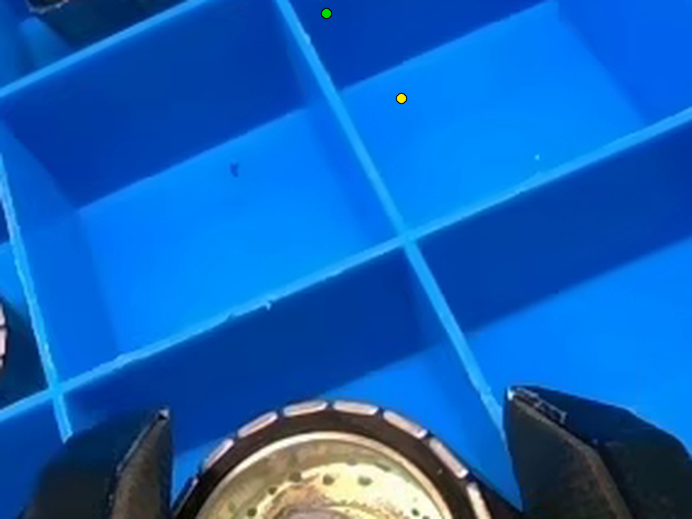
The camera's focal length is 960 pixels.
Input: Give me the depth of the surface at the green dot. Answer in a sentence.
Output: The range from the camera to the surface at the green dot is 0.171 m.
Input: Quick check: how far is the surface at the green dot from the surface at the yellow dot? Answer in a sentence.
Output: The distance of the surface at the green dot from the surface at the yellow dot is about 0.022 m.
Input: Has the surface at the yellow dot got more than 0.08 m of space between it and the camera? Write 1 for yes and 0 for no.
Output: 1
